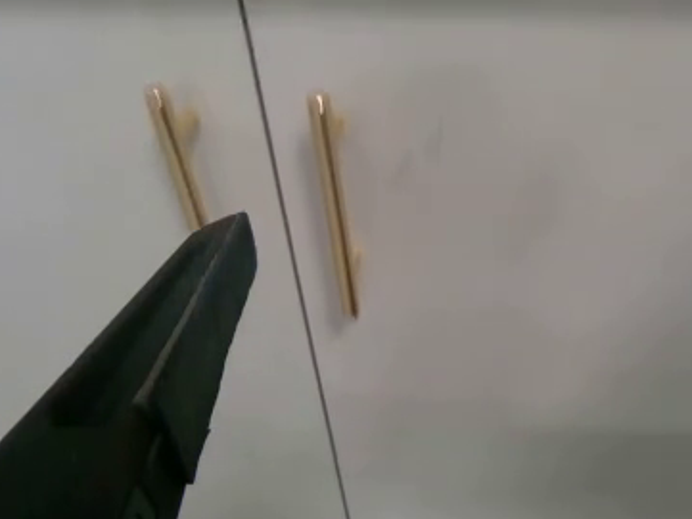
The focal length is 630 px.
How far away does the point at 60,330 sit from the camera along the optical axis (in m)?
0.483

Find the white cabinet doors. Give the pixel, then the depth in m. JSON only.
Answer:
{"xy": [505, 292], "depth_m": 0.386}

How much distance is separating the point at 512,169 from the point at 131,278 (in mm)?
258

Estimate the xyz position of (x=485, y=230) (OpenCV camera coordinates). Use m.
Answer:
(0.081, -0.017, 0.354)

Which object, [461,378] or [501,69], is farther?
[461,378]

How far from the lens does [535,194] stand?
0.331m

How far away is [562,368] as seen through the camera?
0.430m

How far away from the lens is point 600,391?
0.441 metres

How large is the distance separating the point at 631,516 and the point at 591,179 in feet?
1.367

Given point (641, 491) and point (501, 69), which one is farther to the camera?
point (641, 491)

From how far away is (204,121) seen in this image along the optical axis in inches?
13.22

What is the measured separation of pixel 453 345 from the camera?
16.89 inches

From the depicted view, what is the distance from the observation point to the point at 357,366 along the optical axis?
46.2 centimetres

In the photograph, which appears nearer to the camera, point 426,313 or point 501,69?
point 501,69

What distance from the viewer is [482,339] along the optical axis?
1.382ft

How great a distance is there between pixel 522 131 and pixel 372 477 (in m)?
0.387

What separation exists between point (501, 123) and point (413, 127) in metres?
0.044

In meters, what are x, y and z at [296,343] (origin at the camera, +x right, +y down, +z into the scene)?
(-0.033, 0.060, 0.455)
